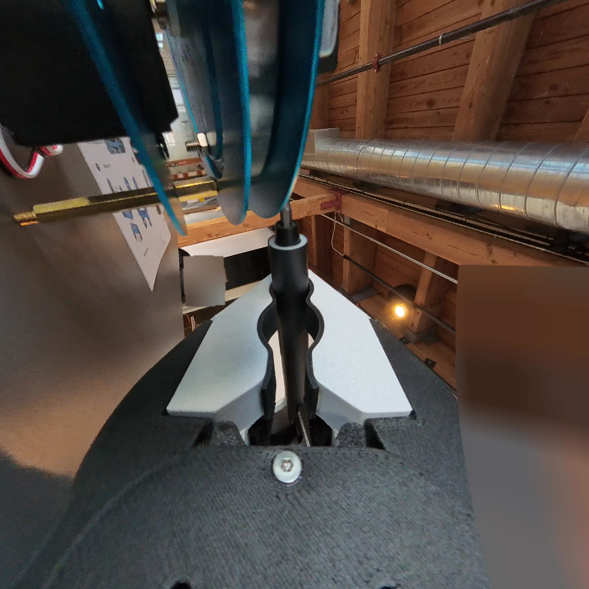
The distance between the lens and the spot at (17, 252) is 7 cm.
The estimated depth of the spot at (364, 240) from the camera is 334 cm.
The camera sees the spot at (60, 392) at a depth of 7 cm.
The spot at (375, 426) lies at roughly 6 cm from the camera.
